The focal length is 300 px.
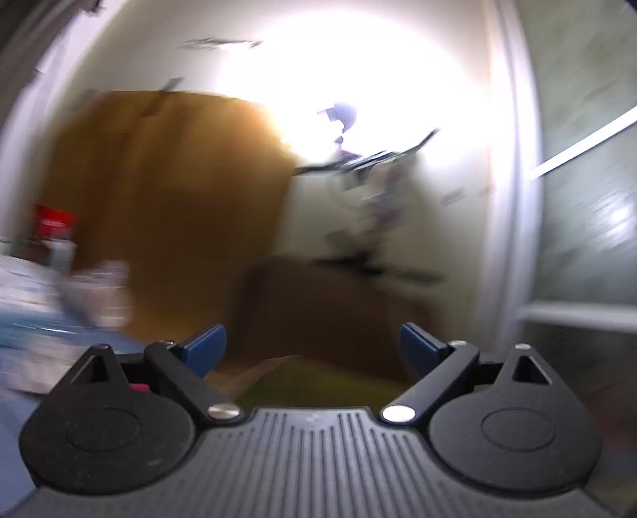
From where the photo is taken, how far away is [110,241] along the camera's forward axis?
54.2cm

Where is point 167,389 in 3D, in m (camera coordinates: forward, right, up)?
(0.068, -0.039, -0.036)

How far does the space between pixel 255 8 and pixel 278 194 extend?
606 millimetres

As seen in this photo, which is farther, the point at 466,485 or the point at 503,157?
the point at 503,157

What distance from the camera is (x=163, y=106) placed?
22.26 inches

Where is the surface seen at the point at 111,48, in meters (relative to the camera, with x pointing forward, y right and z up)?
(0.615, -0.657, 0.685)

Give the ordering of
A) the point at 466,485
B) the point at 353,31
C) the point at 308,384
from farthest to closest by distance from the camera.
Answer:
the point at 353,31, the point at 308,384, the point at 466,485

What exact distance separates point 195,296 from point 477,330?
0.536 meters

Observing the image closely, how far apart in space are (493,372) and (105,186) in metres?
0.745

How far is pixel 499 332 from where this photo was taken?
0.458 meters

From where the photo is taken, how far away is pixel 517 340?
408mm

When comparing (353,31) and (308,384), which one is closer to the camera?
(308,384)

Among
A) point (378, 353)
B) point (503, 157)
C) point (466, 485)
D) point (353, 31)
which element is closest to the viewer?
point (466, 485)

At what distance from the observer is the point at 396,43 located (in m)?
0.584

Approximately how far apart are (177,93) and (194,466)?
2.425 feet

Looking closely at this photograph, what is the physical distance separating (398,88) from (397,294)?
0.451 meters

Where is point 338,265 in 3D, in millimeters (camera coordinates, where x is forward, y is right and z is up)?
(529, 46, -15)

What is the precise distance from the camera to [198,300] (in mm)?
527

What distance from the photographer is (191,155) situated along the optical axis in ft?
1.807

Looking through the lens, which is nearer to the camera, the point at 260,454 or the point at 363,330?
the point at 260,454

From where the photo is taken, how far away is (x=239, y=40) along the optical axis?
594mm

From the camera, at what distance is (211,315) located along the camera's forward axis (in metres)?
0.523

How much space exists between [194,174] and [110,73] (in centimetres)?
52.3
